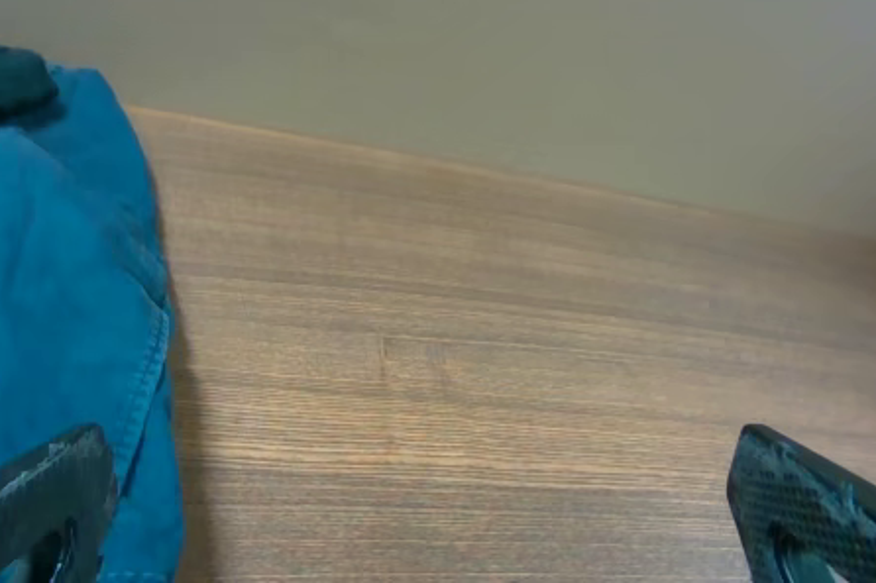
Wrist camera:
How much left-right adjustment before the fingers are lined up with the dark blue garment located at 73,269?
left 15.8 centimetres

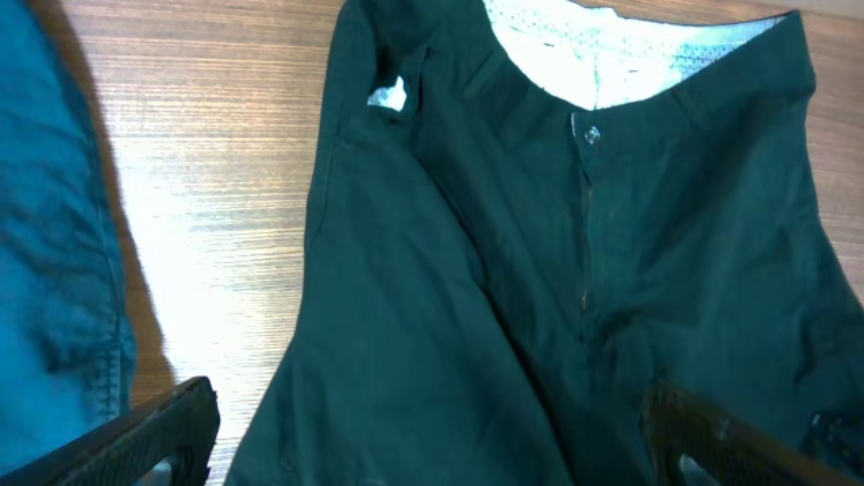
How much left-right adjustment before the fingers are lined up with the small white tag located at 388,95?
left 3.2 centimetres

